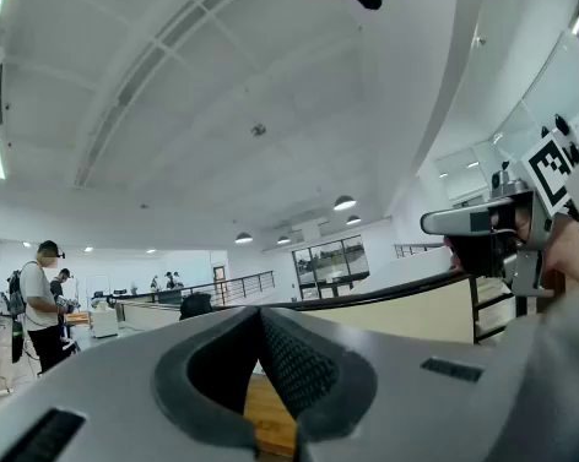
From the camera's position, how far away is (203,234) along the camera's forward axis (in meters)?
5.244

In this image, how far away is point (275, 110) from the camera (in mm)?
2654

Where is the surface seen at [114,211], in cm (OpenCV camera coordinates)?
(-391.7, -38.8, 305.1)

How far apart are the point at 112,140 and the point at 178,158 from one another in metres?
1.271

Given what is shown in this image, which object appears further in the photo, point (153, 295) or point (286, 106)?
point (153, 295)

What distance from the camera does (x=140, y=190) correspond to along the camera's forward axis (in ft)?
11.420

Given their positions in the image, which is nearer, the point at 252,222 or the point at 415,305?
the point at 415,305

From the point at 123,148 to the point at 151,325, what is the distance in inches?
113.21

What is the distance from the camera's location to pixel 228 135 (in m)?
2.879

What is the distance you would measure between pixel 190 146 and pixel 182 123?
0.583 meters

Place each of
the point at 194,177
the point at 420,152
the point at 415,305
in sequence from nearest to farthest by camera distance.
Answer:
the point at 415,305
the point at 420,152
the point at 194,177

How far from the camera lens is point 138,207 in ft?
11.711

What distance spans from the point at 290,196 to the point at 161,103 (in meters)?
4.432

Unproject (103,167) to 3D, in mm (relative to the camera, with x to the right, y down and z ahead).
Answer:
(-3476, -1185, 2314)

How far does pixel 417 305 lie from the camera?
799mm

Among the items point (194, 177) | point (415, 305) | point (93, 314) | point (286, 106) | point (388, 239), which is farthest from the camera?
point (388, 239)

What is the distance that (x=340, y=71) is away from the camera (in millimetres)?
2188

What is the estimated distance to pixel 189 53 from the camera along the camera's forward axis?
134.6 centimetres

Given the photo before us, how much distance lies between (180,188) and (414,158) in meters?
4.724

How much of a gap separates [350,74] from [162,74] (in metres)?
2.623

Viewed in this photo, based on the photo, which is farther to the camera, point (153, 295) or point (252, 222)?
point (252, 222)

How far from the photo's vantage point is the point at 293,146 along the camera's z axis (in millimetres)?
3621

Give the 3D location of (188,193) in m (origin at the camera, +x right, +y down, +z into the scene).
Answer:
(-2.614, -0.983, 4.281)
